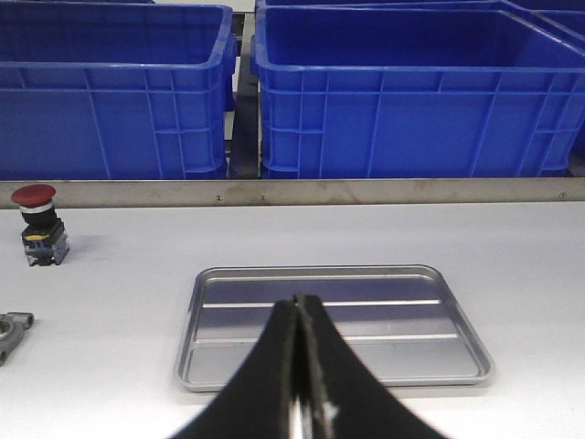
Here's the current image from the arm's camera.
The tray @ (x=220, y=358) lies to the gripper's left.
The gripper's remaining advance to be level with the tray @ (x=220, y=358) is 18.8 centimeters.
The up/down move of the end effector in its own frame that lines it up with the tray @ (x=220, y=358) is 15.9 centimeters down.
